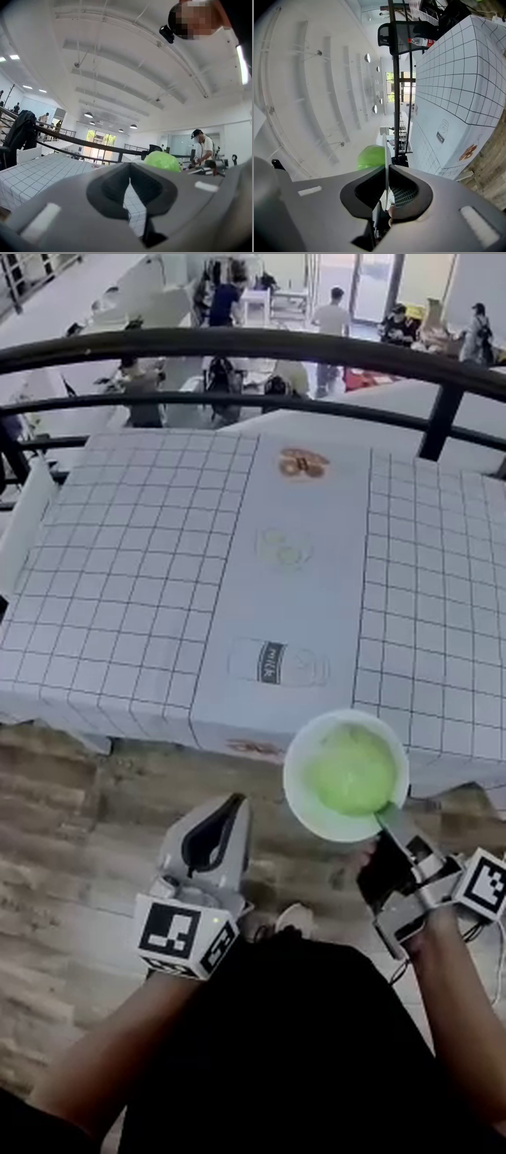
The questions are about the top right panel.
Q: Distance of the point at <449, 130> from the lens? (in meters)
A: 0.28
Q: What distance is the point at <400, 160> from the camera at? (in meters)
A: 1.36
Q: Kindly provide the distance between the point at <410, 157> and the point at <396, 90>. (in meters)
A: 0.99
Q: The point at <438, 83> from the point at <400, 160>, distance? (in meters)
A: 1.40
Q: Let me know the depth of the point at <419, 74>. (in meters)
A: 0.62
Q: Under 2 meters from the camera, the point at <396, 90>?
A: Yes.
